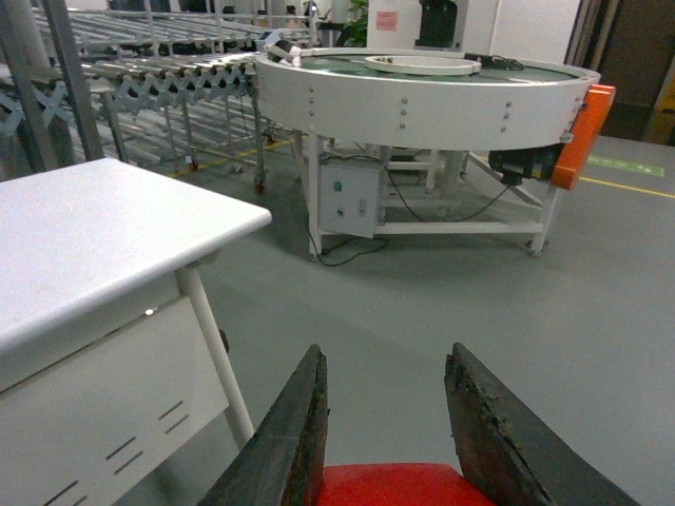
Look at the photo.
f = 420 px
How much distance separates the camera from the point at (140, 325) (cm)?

Depth: 69.1 cm.

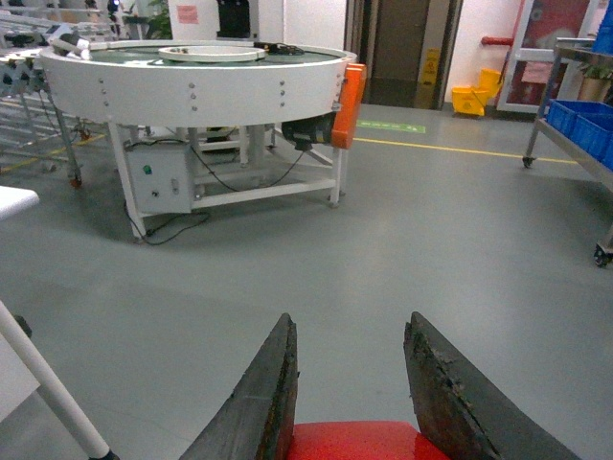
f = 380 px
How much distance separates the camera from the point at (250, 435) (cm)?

Depth: 6.2 cm.

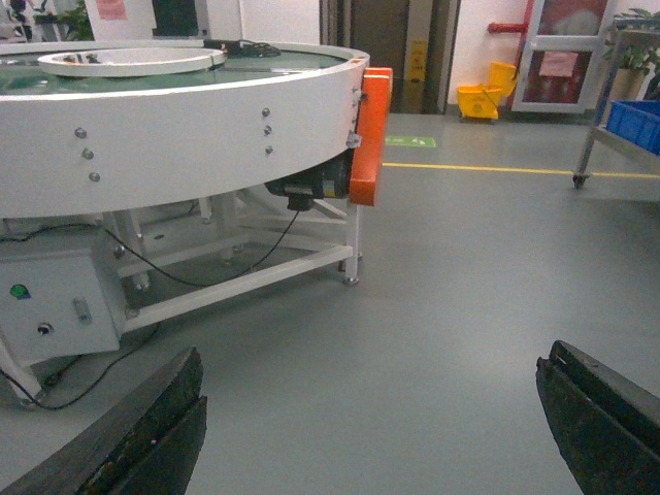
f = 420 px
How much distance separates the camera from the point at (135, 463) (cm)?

Depth: 7.2 cm.

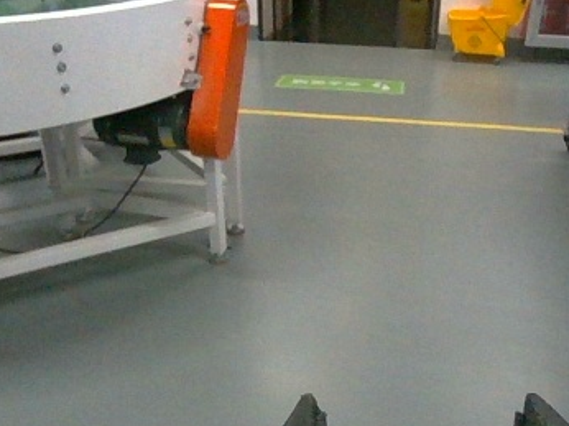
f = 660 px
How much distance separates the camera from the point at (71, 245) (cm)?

Depth: 194.1 cm.

